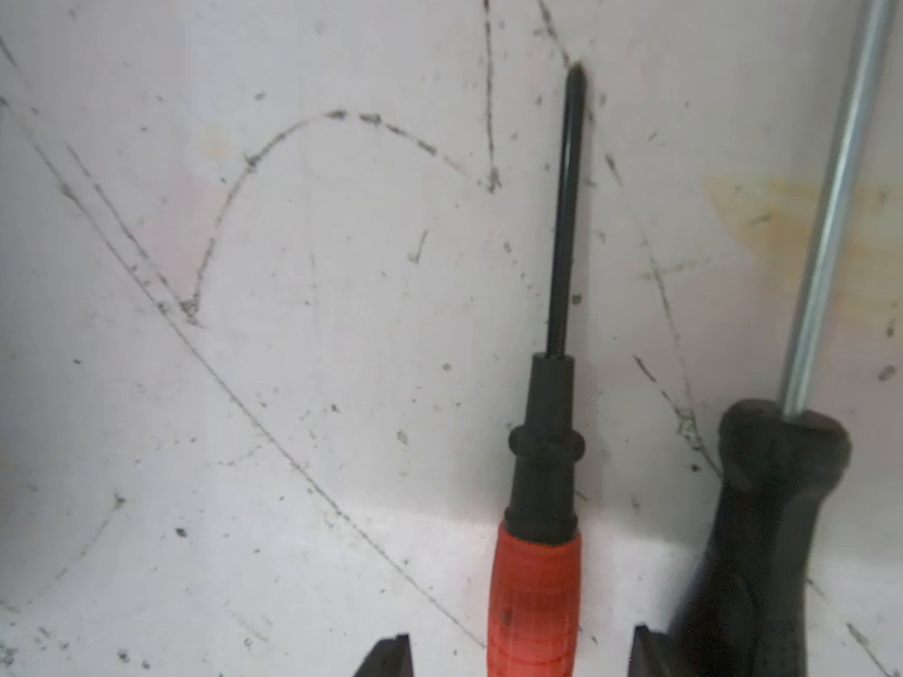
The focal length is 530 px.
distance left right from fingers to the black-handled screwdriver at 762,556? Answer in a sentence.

The arm's lateral step to align the jaws with the black-handled screwdriver at 762,556 is 43 millimeters right.

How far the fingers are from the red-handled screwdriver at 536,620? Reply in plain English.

Distance from the fingertips to the red-handled screwdriver at 536,620: 10 millimeters.

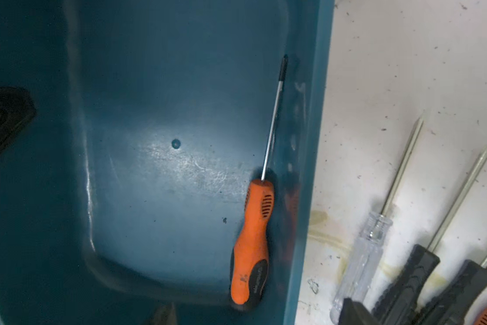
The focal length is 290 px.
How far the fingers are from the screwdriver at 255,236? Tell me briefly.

Distance from the fingertips to the screwdriver at 255,236: 94 millimeters.

